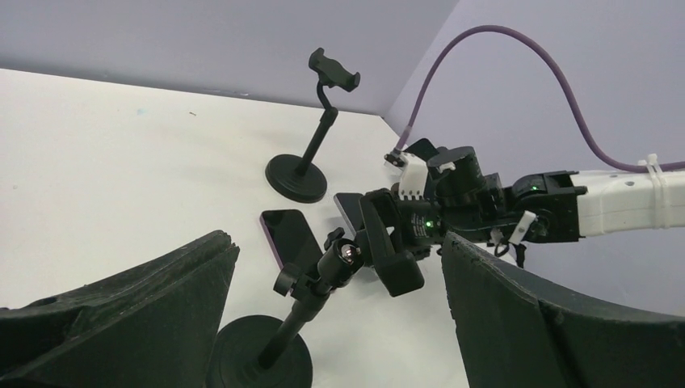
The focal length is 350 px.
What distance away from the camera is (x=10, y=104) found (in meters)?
0.449

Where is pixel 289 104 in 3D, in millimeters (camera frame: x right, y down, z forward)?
(-138, -223, 839)

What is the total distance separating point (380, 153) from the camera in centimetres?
86.2

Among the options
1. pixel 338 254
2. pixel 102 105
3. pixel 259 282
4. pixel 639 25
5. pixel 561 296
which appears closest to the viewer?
pixel 561 296

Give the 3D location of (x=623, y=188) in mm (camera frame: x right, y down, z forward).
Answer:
(265, -9, 333)

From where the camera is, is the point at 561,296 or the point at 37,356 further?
the point at 561,296

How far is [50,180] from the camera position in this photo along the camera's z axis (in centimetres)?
40.0

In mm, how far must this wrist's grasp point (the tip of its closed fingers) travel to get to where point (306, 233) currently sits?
382

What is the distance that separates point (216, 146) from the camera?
1.922 ft

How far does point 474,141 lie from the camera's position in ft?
2.897

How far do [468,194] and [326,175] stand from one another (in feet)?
1.119

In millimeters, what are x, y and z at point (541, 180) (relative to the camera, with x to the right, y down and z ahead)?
(208, -19, 373)

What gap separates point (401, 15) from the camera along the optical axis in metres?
0.821

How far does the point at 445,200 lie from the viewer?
40.6 cm

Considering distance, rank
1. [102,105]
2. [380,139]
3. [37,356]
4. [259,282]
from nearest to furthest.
[37,356] → [259,282] → [102,105] → [380,139]

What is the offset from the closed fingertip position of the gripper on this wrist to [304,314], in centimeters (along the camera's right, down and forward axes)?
(-3.1, 8.0, 13.8)

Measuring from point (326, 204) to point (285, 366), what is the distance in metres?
0.305

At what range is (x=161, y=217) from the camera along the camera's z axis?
43.5 centimetres

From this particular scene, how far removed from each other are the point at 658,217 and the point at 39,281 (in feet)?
1.917

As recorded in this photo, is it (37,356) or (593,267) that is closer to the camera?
(37,356)

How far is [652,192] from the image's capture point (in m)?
0.324

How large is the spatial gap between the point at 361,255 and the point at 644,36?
0.745m

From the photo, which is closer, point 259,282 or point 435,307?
point 259,282

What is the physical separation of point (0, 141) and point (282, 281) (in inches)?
15.77

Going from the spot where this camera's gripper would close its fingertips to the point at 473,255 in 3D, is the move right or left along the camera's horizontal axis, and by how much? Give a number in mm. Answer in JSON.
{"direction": "right", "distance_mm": 45}

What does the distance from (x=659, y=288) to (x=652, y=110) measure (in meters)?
0.332

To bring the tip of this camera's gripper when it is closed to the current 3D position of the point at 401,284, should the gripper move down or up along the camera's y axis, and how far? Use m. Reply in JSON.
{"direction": "down", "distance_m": 0.038}
